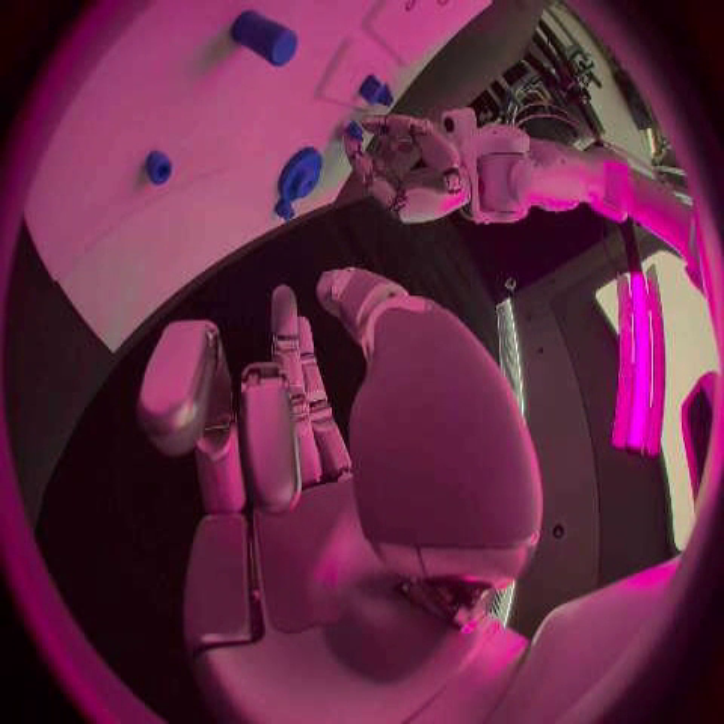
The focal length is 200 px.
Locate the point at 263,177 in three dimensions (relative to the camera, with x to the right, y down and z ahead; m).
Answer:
(-0.094, -0.145, 0.155)

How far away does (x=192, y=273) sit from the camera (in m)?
0.160

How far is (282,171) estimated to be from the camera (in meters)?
0.170

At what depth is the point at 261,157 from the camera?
13.3 cm

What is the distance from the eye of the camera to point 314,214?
32.0cm

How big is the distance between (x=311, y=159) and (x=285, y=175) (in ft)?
0.108

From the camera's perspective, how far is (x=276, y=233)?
10.23 inches

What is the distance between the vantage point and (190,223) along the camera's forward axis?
4.63 inches

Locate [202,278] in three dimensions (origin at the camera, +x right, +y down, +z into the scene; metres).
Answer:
(-0.175, -0.074, 0.181)

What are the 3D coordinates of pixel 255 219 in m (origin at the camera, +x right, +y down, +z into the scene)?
(-0.120, -0.132, 0.198)

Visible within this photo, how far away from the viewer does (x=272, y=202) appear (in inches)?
7.92

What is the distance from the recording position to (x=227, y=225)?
0.531 ft

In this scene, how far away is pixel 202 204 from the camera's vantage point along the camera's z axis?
0.116 meters
